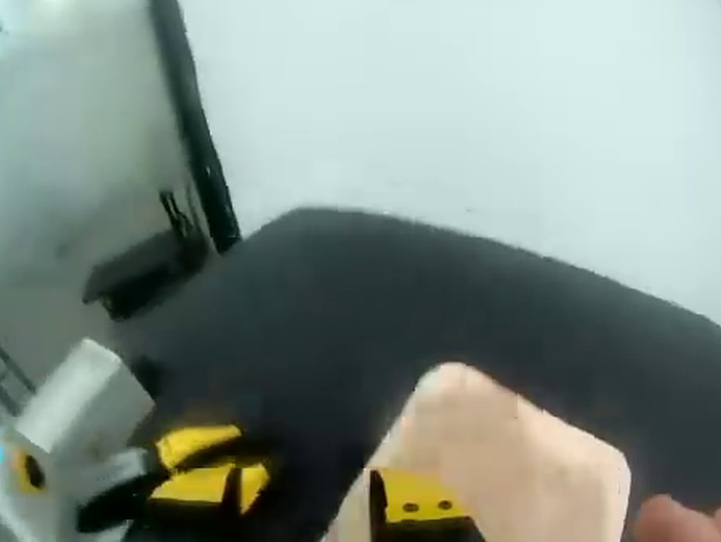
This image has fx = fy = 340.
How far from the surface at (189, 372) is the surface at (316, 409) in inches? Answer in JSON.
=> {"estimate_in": 6}
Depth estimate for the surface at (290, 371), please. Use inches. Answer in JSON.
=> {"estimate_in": 12}
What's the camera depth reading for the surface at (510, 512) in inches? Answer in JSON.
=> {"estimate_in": 7}
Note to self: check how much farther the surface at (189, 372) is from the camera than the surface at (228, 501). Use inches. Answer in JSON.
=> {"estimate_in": 9}
